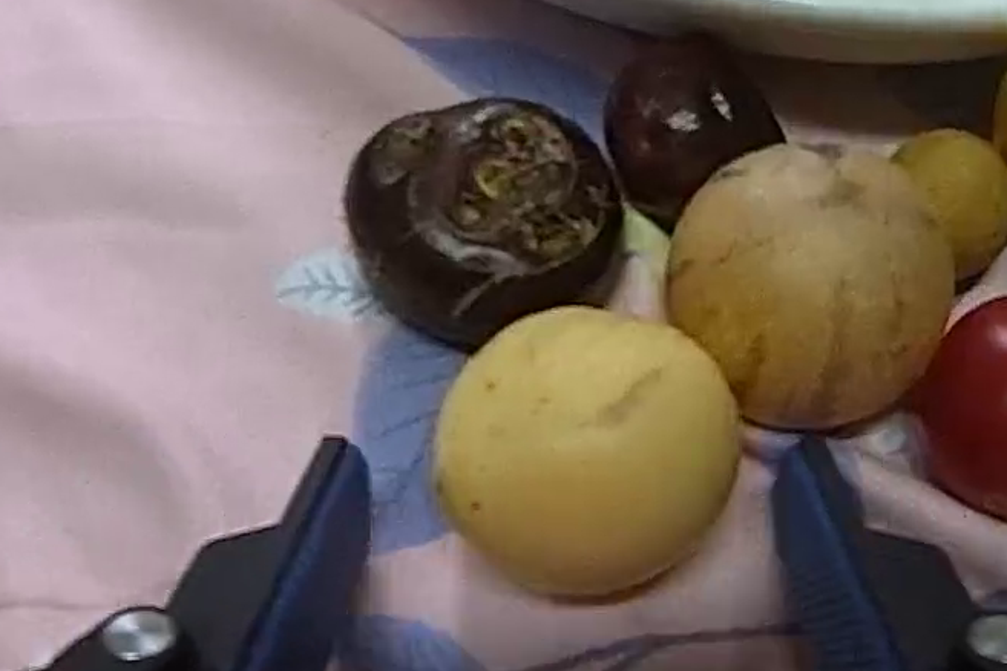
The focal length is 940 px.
| true width of the pale yellow fruit @ (589, 434) (centimetres) | 3.5 |
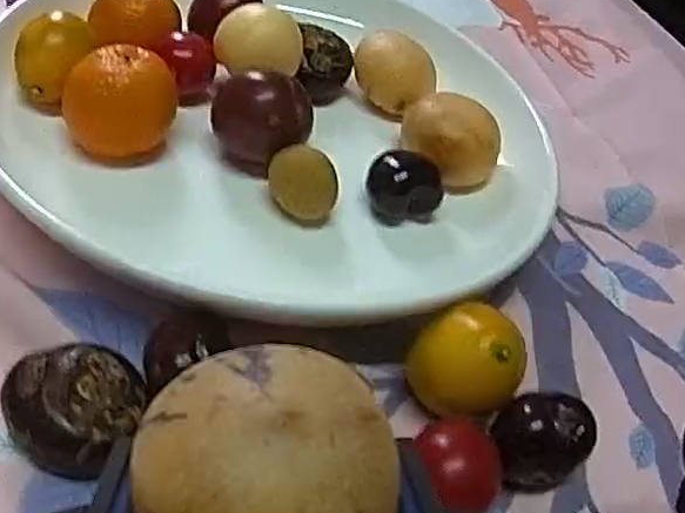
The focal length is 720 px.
| true width of the orange @ (121, 89) (centimetres) | 4.5 |
